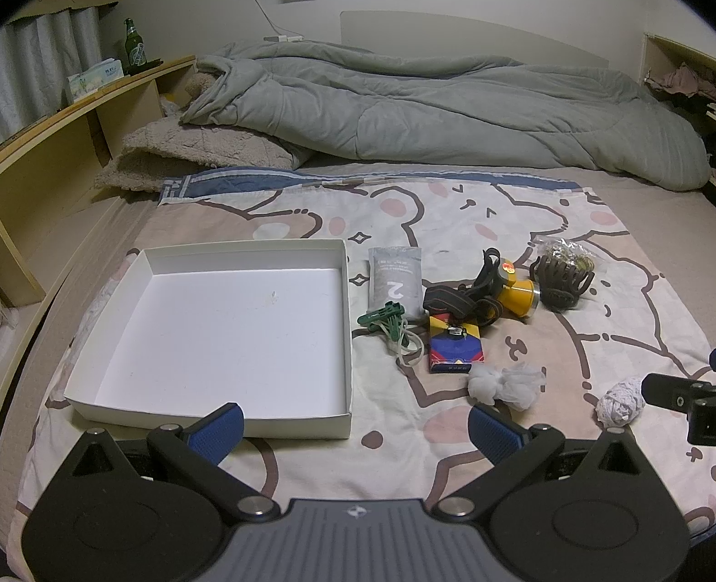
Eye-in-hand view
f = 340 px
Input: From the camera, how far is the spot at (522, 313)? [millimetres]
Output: Roughly 399 mm from the viewpoint.
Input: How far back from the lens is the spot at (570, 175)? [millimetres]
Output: Estimated at 765 mm.
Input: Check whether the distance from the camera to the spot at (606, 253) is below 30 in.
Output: Yes.
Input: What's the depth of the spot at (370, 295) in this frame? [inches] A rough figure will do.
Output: 17 in, roughly.
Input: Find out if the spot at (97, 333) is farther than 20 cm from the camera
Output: Yes.
